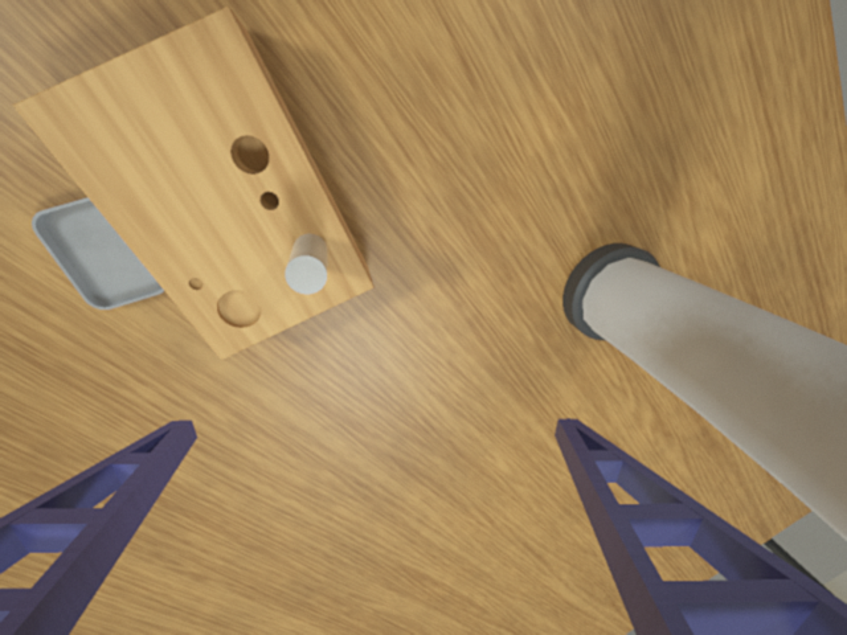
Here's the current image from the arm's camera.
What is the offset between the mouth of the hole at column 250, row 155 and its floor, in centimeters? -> about 2.0 cm
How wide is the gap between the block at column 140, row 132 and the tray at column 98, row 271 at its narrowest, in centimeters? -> about 0.5 cm
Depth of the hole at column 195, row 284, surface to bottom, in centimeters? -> about 0.4 cm
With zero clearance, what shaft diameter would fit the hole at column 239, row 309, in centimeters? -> about 2.7 cm
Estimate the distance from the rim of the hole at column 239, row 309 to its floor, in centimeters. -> about 0.5 cm
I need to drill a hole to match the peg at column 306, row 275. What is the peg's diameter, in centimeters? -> about 2.1 cm
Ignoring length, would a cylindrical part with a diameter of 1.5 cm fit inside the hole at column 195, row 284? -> no
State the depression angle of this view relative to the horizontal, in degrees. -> about 62 deg
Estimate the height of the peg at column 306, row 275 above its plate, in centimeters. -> about 5.1 cm
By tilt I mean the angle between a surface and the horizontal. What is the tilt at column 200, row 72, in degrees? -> about 0 deg
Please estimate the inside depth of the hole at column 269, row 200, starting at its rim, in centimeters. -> about 1.7 cm
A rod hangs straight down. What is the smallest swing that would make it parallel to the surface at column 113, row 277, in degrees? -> about 90 deg
